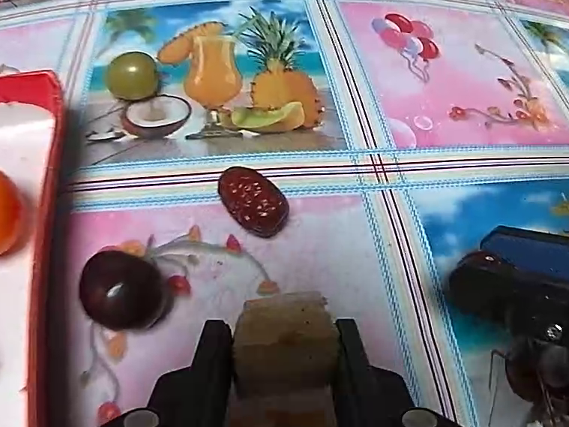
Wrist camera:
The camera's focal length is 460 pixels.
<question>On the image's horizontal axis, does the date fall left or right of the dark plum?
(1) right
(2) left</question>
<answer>1</answer>
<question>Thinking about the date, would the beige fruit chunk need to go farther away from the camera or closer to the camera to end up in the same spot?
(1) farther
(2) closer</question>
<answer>1</answer>
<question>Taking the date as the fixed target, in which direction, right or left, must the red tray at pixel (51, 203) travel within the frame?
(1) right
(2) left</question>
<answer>1</answer>
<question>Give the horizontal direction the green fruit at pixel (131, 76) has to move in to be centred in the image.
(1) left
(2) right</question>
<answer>2</answer>
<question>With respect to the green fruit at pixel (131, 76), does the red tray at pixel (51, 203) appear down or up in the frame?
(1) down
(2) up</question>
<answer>1</answer>
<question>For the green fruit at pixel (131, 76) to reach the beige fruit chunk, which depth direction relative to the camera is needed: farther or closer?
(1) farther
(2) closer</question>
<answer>2</answer>
